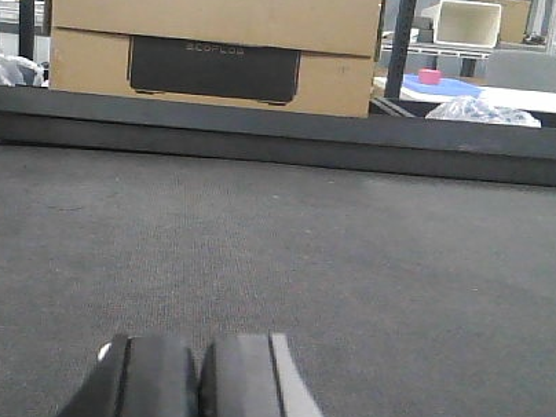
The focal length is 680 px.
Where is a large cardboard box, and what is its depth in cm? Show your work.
Position in the image: (200, 24)
Edges: (52, 10), (377, 40)
Span in the image = sqrt((377 - 52)^2 + (40 - 10)^2) = 326 px
Real span ≈ 44.7 cm
Distance = focal length * real span / span in the image = 680 * 44.7 / 326 = 93.2 cm
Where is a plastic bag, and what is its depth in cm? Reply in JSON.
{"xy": [467, 109], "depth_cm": 162.3}
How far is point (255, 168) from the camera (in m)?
0.904
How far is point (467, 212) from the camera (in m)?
0.796
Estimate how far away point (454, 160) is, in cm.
95.1
